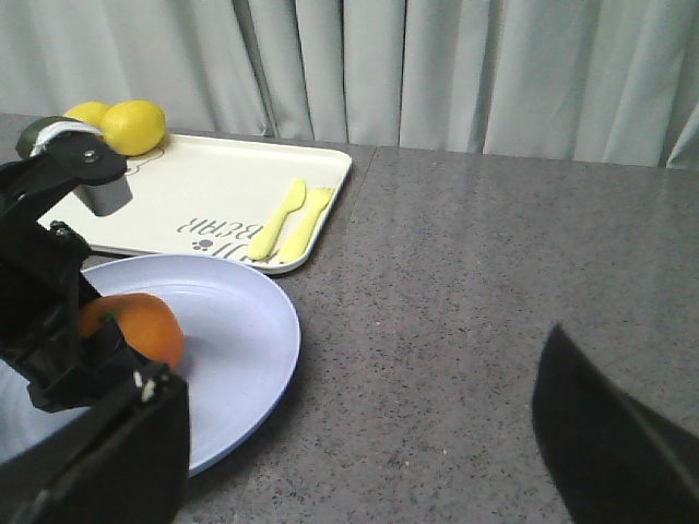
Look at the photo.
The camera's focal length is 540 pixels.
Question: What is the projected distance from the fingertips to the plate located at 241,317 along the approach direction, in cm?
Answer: That'd be 28.5 centimetres.

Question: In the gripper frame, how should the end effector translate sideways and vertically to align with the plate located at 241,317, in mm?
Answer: It's 88 millimetres left and 130 millimetres down in the gripper's frame.

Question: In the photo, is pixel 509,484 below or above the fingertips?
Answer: In the photo, pixel 509,484 is below the fingertips.

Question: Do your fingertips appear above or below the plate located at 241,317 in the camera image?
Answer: In the camera image, the fingertips are below the plate located at 241,317.

